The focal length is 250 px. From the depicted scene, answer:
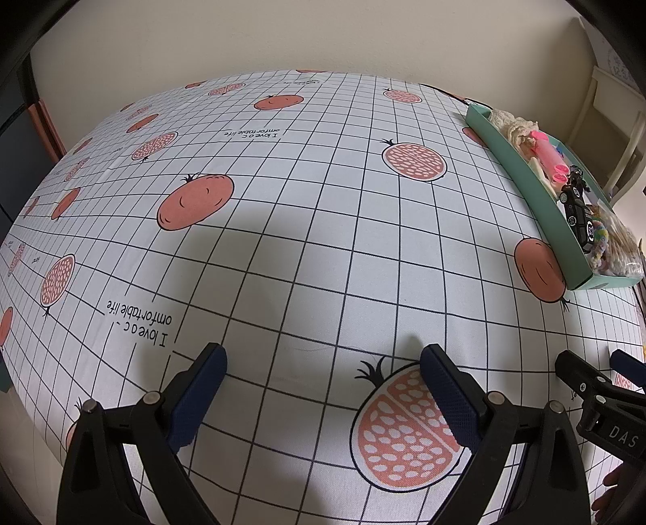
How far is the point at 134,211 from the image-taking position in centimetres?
17.3

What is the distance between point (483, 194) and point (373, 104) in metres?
0.202

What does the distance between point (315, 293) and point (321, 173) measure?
4.17 inches

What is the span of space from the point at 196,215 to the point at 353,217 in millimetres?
116

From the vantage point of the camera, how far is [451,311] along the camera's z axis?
128 mm

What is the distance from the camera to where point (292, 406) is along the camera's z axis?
0.346 feet

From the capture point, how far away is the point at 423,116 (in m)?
0.262

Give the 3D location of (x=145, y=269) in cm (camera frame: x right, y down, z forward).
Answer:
(-12.3, -0.6, 14.2)

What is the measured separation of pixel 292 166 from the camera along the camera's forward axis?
0.192 m

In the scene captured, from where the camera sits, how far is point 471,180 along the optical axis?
0.191m

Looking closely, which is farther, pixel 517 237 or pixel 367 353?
pixel 517 237

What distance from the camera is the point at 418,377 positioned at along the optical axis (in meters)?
0.111

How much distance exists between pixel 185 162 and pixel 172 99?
36.5 cm

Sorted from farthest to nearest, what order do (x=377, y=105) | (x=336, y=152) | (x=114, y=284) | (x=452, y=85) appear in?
1. (x=452, y=85)
2. (x=377, y=105)
3. (x=336, y=152)
4. (x=114, y=284)

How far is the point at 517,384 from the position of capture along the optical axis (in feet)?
0.337

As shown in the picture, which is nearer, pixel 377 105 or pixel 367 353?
pixel 367 353

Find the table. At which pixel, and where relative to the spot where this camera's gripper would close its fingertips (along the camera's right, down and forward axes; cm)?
(282, 242), offset (-2.4, -5.7, 2.1)

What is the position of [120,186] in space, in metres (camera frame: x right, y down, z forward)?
(-0.228, -0.103, 0.197)
